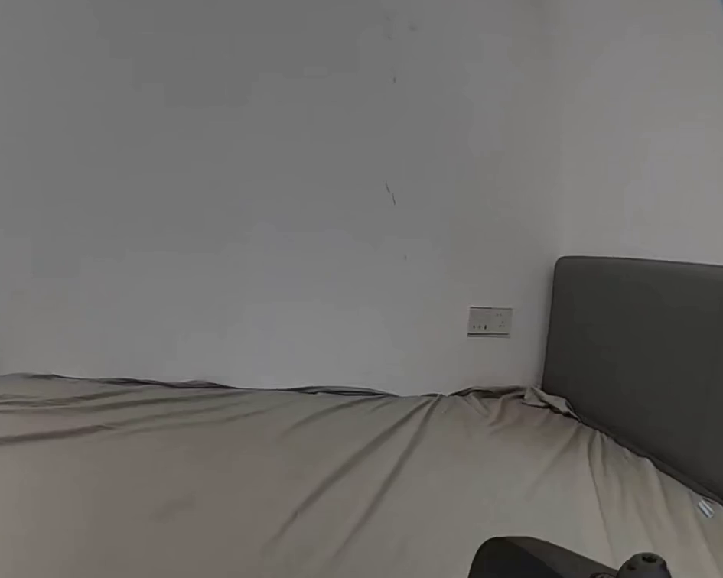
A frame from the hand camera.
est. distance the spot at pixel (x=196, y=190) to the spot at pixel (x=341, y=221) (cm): 46
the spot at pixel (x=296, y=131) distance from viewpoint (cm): 132
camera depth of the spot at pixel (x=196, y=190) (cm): 125
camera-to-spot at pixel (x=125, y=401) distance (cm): 107
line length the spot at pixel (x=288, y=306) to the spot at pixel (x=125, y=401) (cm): 58
